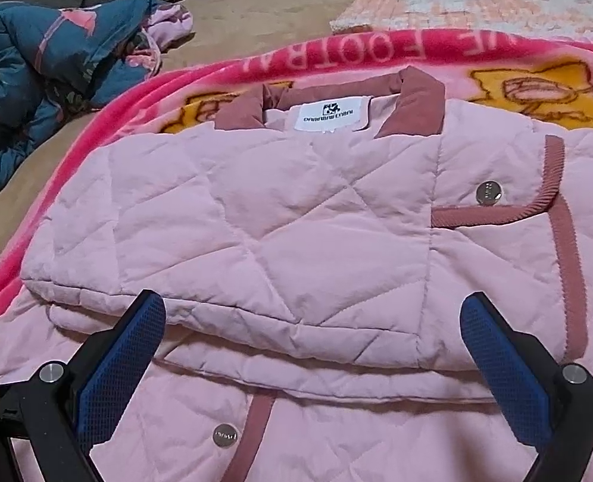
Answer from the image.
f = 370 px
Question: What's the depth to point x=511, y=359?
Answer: 8 cm.

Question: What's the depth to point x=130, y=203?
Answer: 25 cm.

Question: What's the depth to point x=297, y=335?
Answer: 17 cm.

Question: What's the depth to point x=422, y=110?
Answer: 30 cm.

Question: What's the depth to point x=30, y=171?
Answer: 59 cm.

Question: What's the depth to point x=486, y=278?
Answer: 15 cm.

